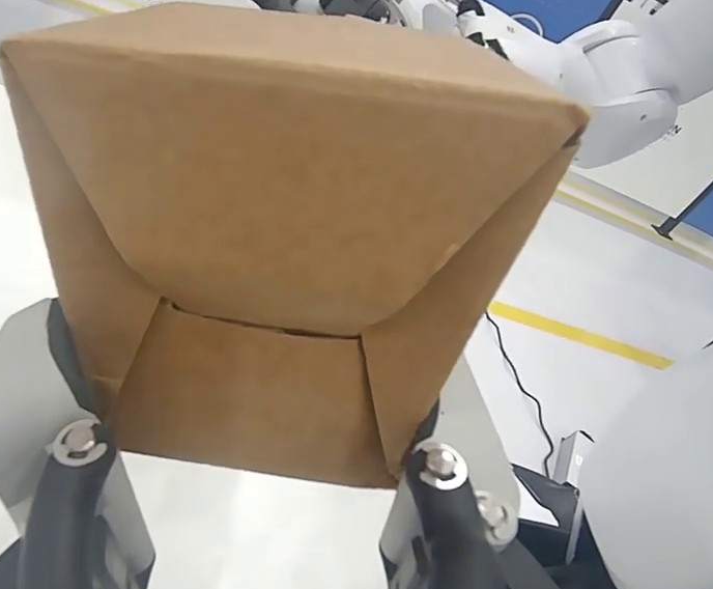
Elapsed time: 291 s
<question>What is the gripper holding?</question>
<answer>A brown cardboard box</answer>
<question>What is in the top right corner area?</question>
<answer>Part of a white robot arm</answer>
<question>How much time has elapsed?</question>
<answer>The elapsed time is 291 seconds.</answer>
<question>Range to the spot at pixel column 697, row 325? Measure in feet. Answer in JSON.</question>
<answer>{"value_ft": 9.8}</answer>
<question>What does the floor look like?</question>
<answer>White with yellow lines</answer>
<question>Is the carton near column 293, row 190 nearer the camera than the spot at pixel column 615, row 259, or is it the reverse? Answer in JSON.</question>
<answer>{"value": "carton near column 293, row 190"}</answer>
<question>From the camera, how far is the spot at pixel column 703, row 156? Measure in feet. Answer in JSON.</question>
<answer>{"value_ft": 12.2}</answer>
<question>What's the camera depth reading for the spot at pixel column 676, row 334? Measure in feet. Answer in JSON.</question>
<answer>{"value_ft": 9.0}</answer>
